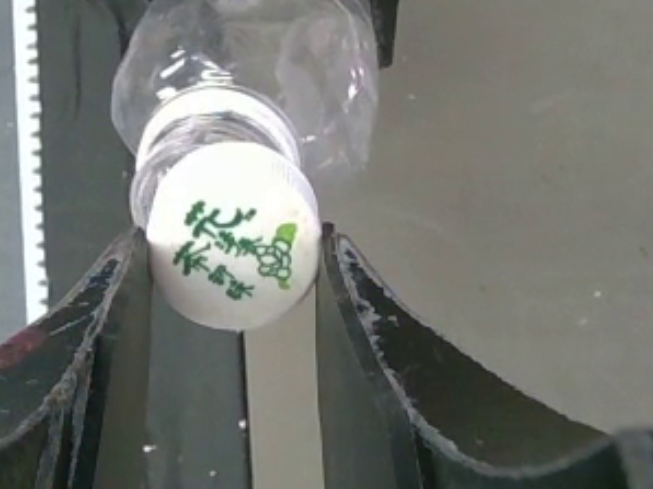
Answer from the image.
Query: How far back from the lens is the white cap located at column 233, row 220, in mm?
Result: Somewhere near 135 mm.
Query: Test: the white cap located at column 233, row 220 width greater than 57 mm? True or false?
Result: False.
